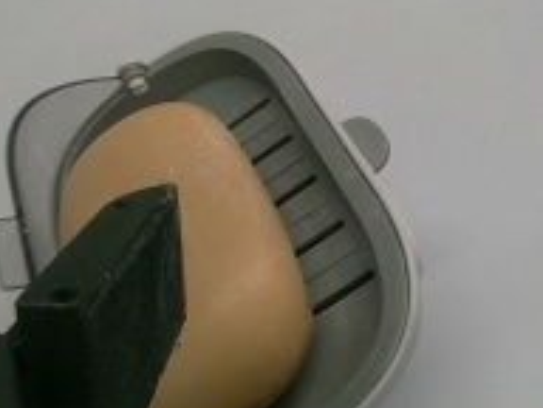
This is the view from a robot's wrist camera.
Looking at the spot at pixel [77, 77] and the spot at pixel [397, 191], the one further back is the spot at pixel [77, 77].
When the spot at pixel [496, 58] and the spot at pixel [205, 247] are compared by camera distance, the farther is the spot at pixel [496, 58].
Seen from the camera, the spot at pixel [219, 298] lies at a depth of 140 mm.
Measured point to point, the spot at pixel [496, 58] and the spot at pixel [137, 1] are 171 mm apart.
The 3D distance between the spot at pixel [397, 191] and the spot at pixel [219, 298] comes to 107 mm.
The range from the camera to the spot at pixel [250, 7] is 295 mm.
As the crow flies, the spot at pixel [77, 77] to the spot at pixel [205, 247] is 148 mm.
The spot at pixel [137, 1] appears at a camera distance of 297 mm.
